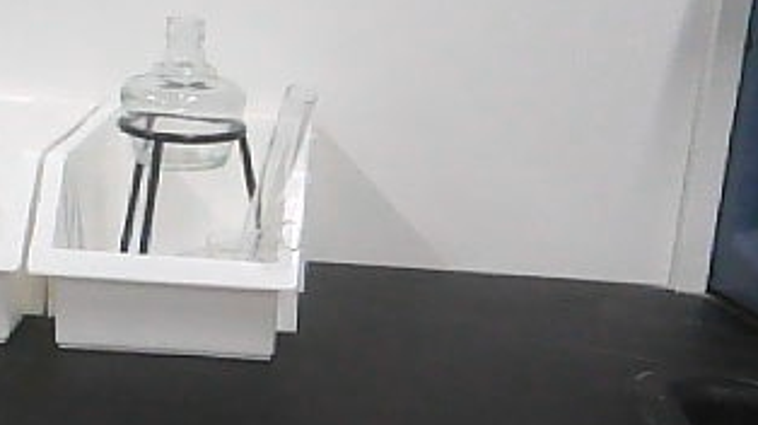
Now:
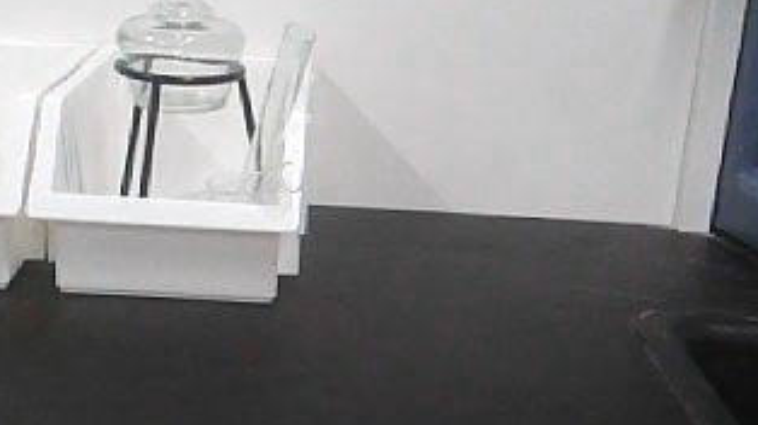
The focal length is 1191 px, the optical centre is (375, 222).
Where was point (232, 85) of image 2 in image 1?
[234, 144]
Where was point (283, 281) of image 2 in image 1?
[281, 338]
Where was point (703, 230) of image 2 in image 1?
[700, 291]
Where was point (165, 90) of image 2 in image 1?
[167, 148]
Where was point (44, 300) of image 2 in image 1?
[44, 356]
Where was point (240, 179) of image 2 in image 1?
[240, 237]
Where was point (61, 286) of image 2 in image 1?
[60, 341]
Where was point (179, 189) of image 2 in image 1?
[180, 246]
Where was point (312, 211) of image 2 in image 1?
[311, 268]
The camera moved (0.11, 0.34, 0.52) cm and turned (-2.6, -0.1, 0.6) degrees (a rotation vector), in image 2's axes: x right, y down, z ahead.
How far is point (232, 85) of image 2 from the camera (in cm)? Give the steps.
Same point in image 1: (234, 144)
Lens distortion: small
Without the rotation = (234, 144) rotated by (2.6, 0.1, -0.6) degrees = (234, 91)
Parallax in y = 91 - 85 = 6 px, too small to triangulate
Estimated depth ~ 74.1 cm
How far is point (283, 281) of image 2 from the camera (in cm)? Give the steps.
Same point in image 1: (281, 338)
Lens distortion: small
Without the rotation = (281, 338) rotated by (2.6, 0.1, -0.6) degrees = (284, 285)
Parallax in y = 285 - 281 = 4 px, too small to triangulate
Estimated depth ~ 75.3 cm
